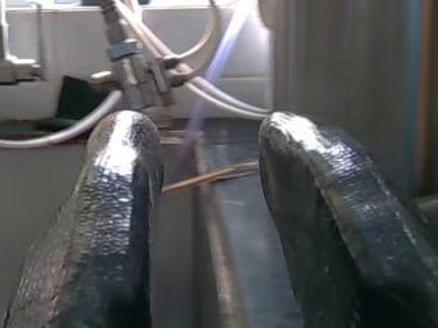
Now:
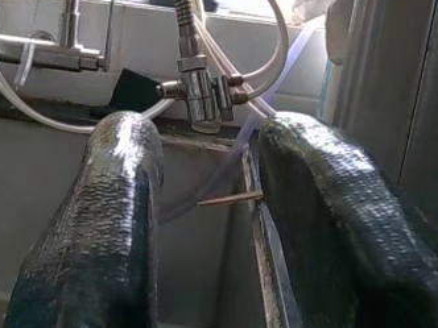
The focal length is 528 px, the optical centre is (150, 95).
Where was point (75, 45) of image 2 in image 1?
[7, 57]
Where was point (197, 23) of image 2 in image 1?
[122, 8]
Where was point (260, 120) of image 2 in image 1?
[209, 105]
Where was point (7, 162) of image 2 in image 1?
out of view
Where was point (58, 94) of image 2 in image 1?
out of view
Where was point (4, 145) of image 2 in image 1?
out of view
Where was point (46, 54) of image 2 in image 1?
out of view
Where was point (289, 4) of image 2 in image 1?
out of view
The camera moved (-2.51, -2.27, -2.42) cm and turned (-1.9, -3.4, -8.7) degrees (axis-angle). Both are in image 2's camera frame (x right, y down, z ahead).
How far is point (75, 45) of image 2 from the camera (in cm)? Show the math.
Same point in image 1: (7, 57)
Lens distortion: small
With the camera's turn undone = (7, 57) rotated by (1.9, 3.4, 8.7) degrees = (48, 21)
Disparity in x = 48 - 75 = -27 px
Pixels from centre = 48 - 150 = -102 px
Depth = (focal length * move right - pixels from centre * move ahead) / disparity = (528 * (-2.51) - (-102) * (-2.42)) / (-27) = (-1325.28 - 246.84) / (-27) = -1572.12 / (-27) = 58.2 cm
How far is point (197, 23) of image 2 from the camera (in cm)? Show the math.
Same point in image 1: (122, 8)
Lens distortion: small
With the camera's turn undone = (122, 8) rotated by (1.9, 3.4, 8.7) degrees = (168, -11)
Disparity in y = -11 - 23 = -34 px
Pixels from centre = -11 - 95 = -106 px
Depth = (focal length * move down - pixels from centre * move ahead) / disparity = (528 * (-2.27) - (-106) * (-2.42)) / (-34) = (-1198.56 - 256.52) / (-34) = -1455.08 / (-34) = 42.8 cm
